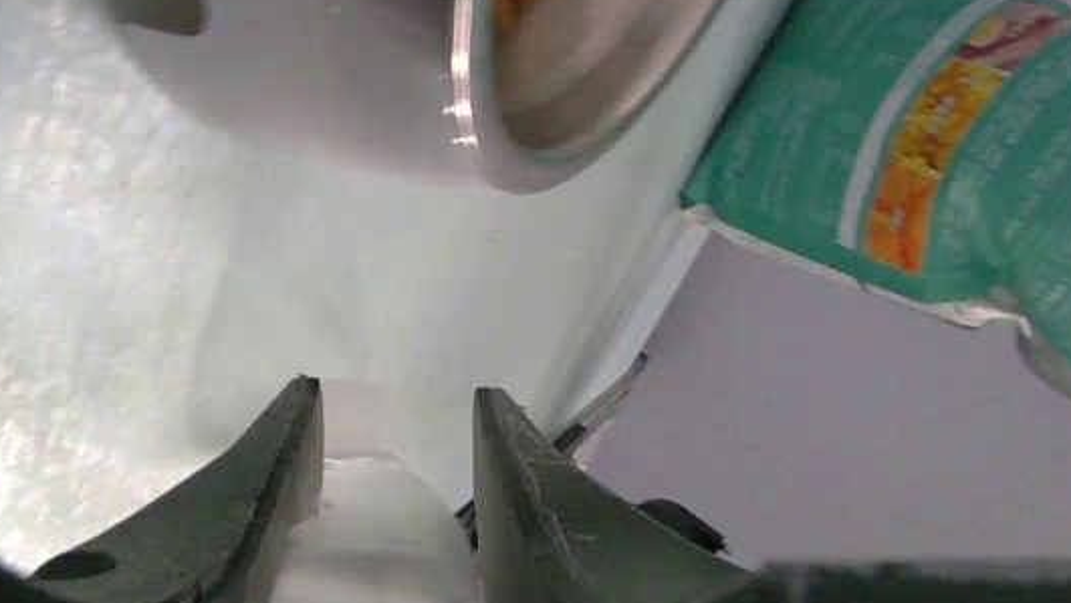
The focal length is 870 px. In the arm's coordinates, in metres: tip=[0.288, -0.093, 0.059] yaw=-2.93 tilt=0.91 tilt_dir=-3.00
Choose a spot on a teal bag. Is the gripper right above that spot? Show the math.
Teal bag: pixel (985, 148)
Spot straight below the gripper: (183, 253)
Gap right in the picture ≈ 0.366 m
Gap up in the picture ≈ -0.169 m (as if seen from straight overhead; perspective puts the point's pixel above the landing spot)
Picture right, in the arm's axes = (cos(yaw), sin(yaw)) = (cos(-2.93), sin(-2.93)) = (-0.978, -0.210)
Picture up, in the arm's axes = (-sin(yaw), cos(yaw)) = (0.210, -0.978)
Move = gap right × picture right + gap up × picture up = 0.366 × (-0.978, -0.210) + (-0.169) × (0.210, -0.978) = (-0.393, 0.088) m
New position = tip + move = (0.288, -0.093) + (-0.393, 0.088) = (-0.105, -0.005) m
Distance to move = √((-0.393)² + 0.088²) = 0.403 m
Lined up (within 0.02 m)? 0.403 ≥ 0.02, so no
